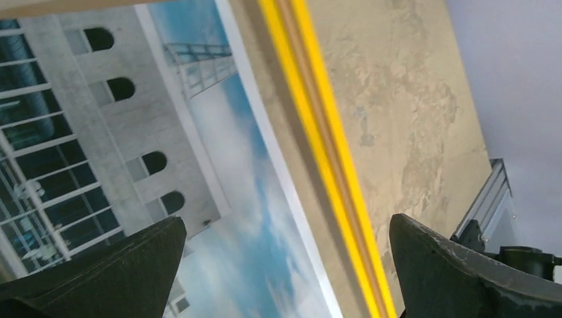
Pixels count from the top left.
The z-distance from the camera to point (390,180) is 47.0 centimetres.
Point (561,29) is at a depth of 53.1 centimetres.
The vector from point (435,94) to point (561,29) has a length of 22.9 centimetres.
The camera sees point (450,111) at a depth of 59.8 centimetres.
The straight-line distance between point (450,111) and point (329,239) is 37.3 centimetres.
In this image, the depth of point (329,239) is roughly 39.0 centimetres.
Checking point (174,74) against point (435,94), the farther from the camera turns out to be point (435,94).
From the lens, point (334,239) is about 39.5 centimetres away.
